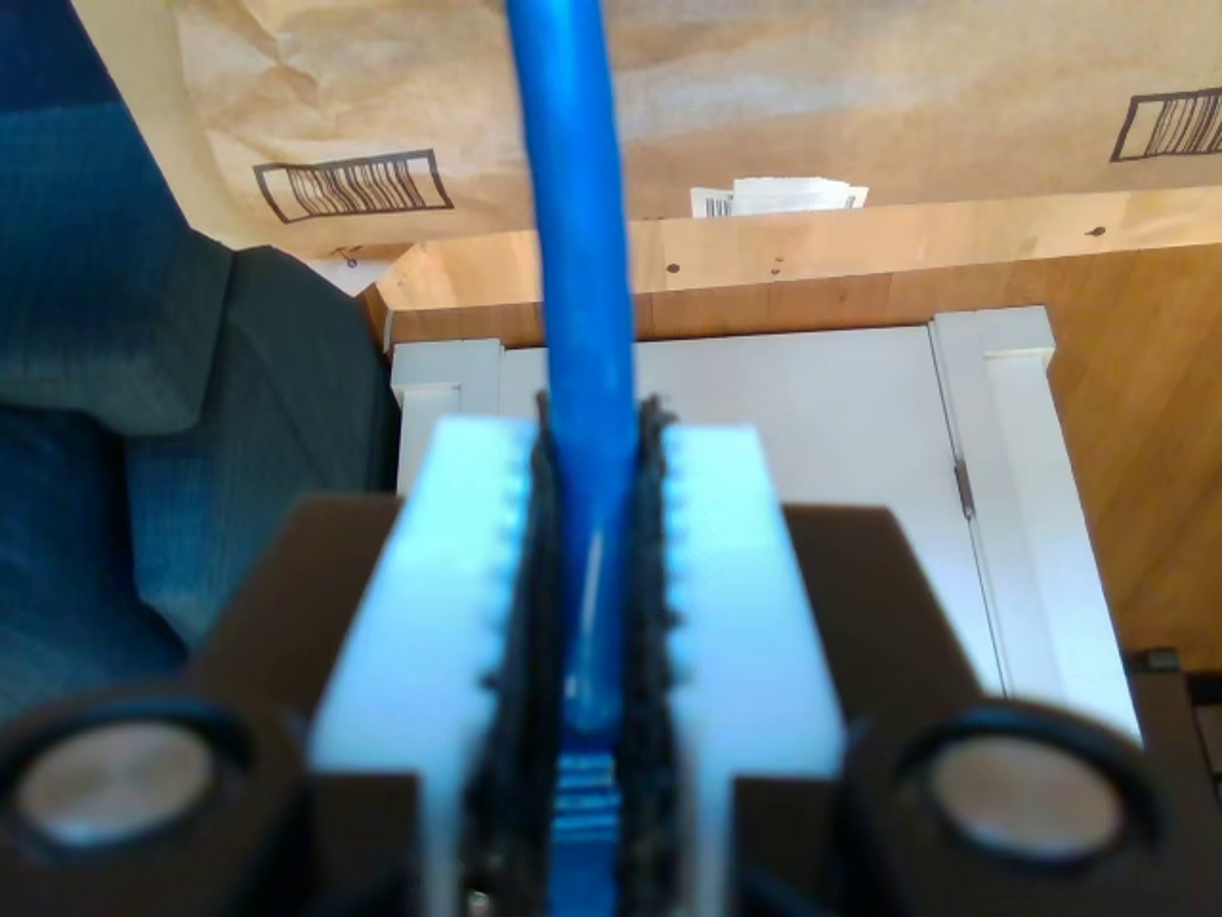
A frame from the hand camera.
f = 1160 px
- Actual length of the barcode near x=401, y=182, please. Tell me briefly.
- Best guess, 2.9 inches.
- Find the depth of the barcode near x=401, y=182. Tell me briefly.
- 18.7 inches.
